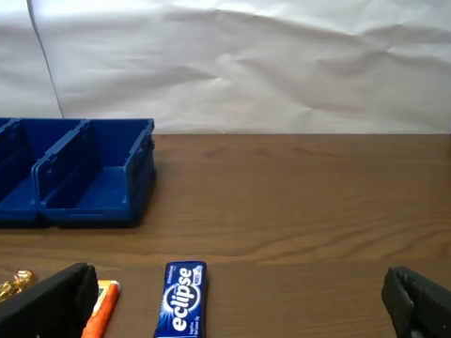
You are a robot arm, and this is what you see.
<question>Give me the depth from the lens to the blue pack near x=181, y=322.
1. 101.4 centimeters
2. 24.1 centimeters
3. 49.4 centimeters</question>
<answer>2.</answer>
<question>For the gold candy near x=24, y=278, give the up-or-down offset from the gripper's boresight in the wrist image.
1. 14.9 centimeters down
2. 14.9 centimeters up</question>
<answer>1.</answer>
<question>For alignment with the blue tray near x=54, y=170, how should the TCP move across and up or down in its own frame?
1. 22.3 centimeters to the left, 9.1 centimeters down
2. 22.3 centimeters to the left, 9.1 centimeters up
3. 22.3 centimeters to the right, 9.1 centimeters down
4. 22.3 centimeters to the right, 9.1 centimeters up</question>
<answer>1.</answer>
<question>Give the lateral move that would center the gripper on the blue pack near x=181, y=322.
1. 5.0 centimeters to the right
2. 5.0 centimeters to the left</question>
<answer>2.</answer>
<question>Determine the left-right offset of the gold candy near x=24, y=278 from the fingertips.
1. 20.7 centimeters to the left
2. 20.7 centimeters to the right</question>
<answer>1.</answer>
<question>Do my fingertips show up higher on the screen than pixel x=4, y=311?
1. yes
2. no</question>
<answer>1.</answer>
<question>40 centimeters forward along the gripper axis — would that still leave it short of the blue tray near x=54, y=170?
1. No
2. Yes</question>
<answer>1.</answer>
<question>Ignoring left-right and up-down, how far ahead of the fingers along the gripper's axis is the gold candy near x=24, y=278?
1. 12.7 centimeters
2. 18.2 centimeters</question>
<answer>1.</answer>
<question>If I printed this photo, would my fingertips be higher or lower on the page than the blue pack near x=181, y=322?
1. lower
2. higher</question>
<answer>2.</answer>
